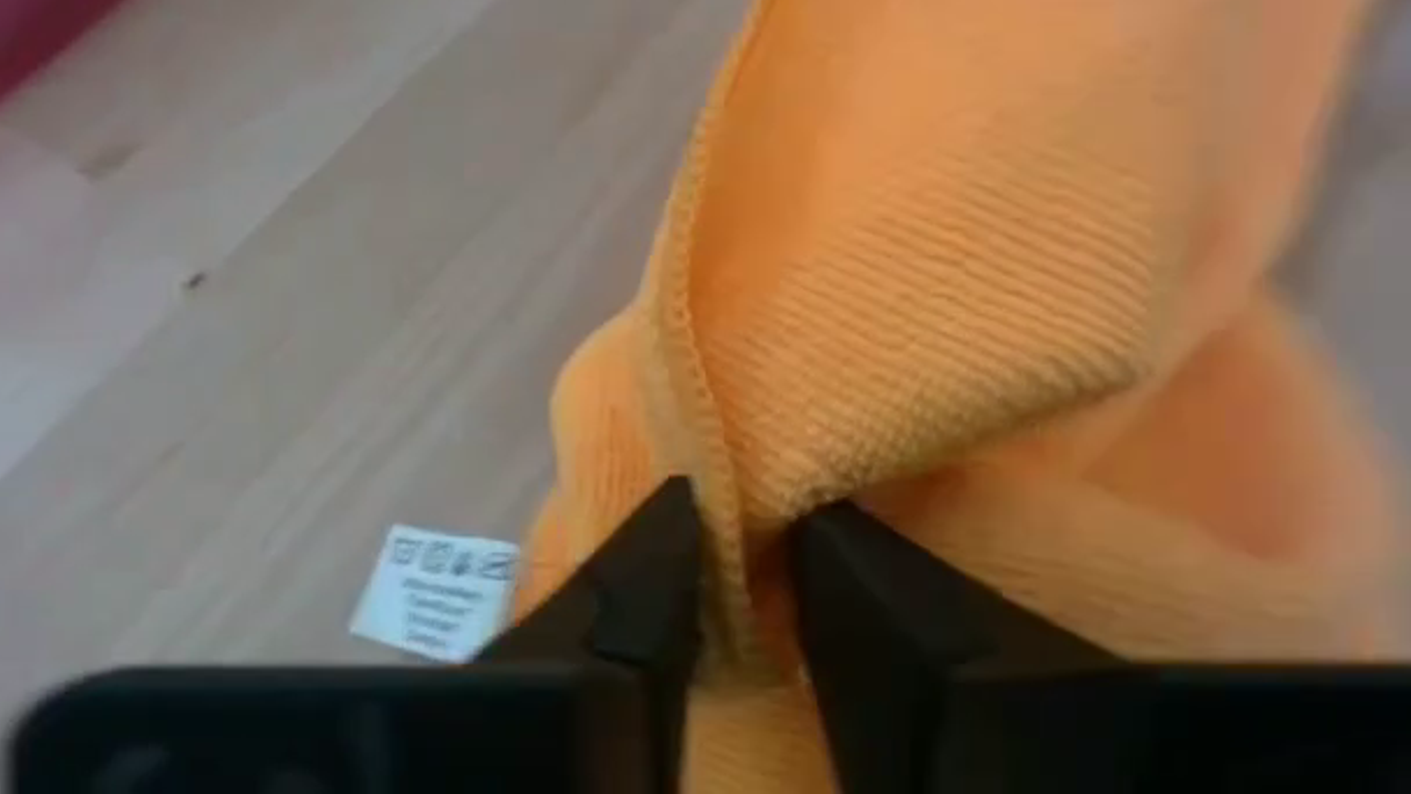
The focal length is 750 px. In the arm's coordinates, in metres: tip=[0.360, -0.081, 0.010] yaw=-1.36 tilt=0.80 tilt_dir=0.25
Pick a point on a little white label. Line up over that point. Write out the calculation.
Little white label: pixel (435, 586)
Going straight down, the gripper lands at: (743, 513)
Offset right in the picture ~ -0.053 m
Offset up in the picture ~ -0.005 m
Picture right, in the arm's axes = (cos(yaw), sin(yaw)) = (cos(-1.36), sin(-1.36)) = (0.209, -0.978)
Picture up, in the arm's axes = (-sin(yaw), cos(yaw)) = (0.978, 0.209)
Move = offset right * picture right + offset up * picture up = -0.053 * (0.209, -0.978) + (-0.005) * (0.978, 0.209) = (-0.016, 0.051) m
New position = tip + move = (0.360, -0.081) + (-0.016, 0.051) = (0.344, -0.030) m
Length of the move = sqrt((-0.016)**2 + 0.051**2) = 0.053 m
Lined up to begin with (within 0.02 m)? 0.053 >= 0.02, so no
